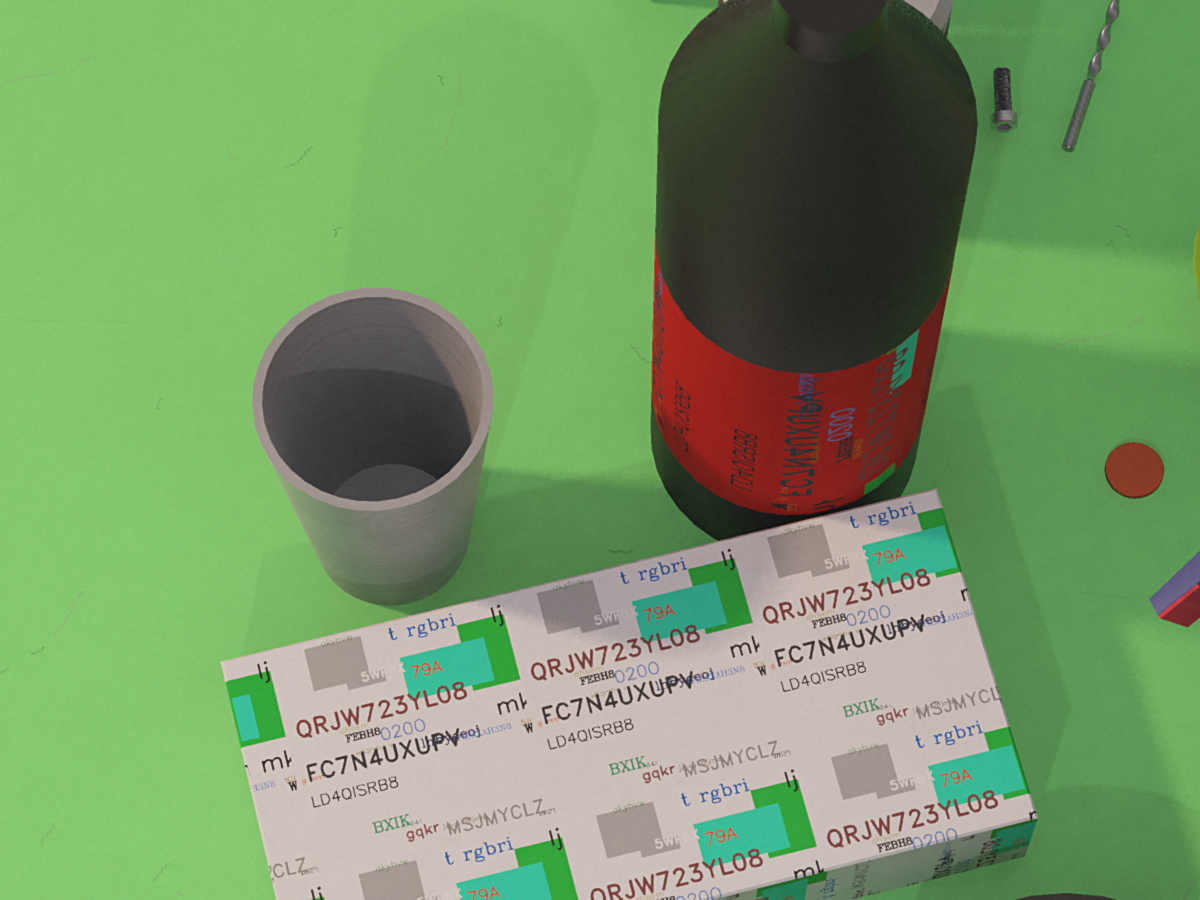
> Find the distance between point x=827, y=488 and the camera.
approx. 1.26m
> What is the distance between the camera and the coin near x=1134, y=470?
approx. 1.33m
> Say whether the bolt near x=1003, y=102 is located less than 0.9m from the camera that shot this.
nope
